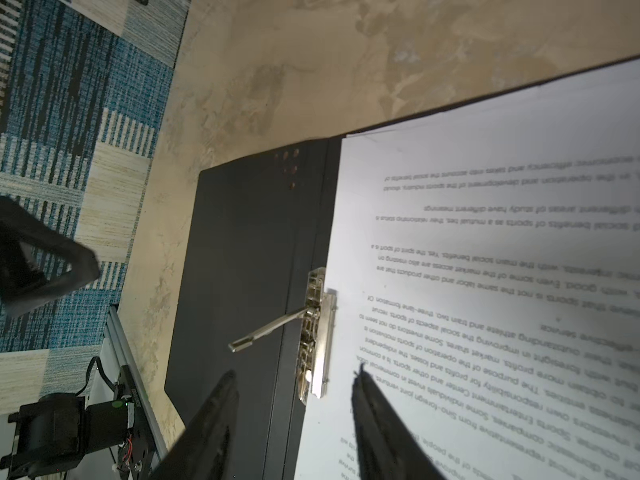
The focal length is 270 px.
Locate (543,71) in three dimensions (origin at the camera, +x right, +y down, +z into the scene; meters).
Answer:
(0.113, -0.081, 0.148)

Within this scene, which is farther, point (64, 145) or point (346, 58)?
point (64, 145)

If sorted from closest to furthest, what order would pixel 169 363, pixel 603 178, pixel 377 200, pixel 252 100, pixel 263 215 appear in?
pixel 603 178
pixel 377 200
pixel 263 215
pixel 252 100
pixel 169 363

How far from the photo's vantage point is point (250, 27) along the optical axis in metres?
0.358

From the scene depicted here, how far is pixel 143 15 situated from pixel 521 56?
736 mm

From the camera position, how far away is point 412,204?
0.589 feet

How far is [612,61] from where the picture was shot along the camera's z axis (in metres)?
0.133

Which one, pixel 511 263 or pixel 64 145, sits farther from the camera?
pixel 64 145

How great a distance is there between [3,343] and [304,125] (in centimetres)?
77.7

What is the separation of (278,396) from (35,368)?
723 mm

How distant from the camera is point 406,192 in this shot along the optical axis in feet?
0.601

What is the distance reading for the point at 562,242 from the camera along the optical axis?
0.441 feet

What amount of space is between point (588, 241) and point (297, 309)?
0.553 ft

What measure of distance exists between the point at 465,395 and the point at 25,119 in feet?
2.529

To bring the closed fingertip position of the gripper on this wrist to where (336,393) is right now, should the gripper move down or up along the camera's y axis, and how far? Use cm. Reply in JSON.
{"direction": "down", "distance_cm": 5.3}

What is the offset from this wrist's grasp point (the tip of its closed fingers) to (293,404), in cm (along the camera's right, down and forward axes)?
(-1.3, 7.5, 12.5)

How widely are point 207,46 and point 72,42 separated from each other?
298 mm

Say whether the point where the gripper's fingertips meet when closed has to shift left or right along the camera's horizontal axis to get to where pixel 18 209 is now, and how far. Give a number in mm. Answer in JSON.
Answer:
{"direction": "left", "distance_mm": 160}

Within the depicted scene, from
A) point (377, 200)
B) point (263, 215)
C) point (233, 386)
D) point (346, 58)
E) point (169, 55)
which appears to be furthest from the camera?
point (169, 55)

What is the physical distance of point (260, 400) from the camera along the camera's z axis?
0.243 meters

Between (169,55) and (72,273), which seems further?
(169,55)

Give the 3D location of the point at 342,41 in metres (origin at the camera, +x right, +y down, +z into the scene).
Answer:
(0.019, -0.166, 0.242)

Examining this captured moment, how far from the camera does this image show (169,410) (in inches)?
14.18

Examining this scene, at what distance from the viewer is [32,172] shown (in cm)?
48.7

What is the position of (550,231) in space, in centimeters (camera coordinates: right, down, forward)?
(10.7, -0.4, 13.8)

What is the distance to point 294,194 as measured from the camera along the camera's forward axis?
0.252 metres

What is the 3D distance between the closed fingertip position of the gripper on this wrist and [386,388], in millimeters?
101
